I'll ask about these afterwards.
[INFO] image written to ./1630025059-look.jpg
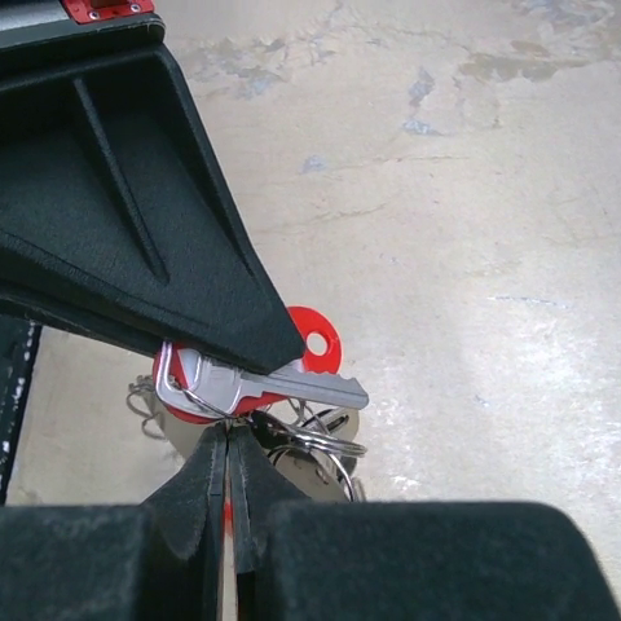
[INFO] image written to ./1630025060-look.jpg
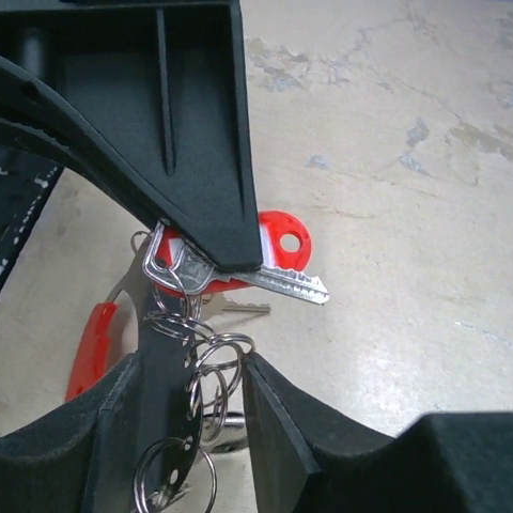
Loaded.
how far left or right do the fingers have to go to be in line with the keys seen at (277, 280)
Just about 2.5cm to the right.
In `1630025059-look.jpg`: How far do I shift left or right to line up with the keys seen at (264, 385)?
It's 0.9cm to the right.
